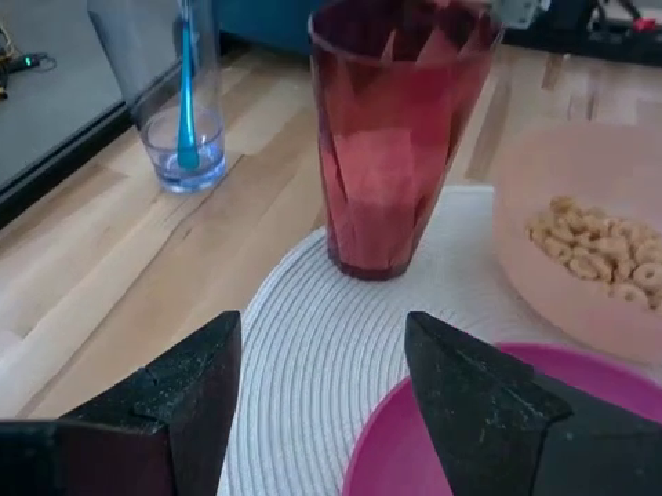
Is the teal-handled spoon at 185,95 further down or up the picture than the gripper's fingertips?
up
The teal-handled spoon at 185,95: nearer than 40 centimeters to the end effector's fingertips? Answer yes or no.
yes
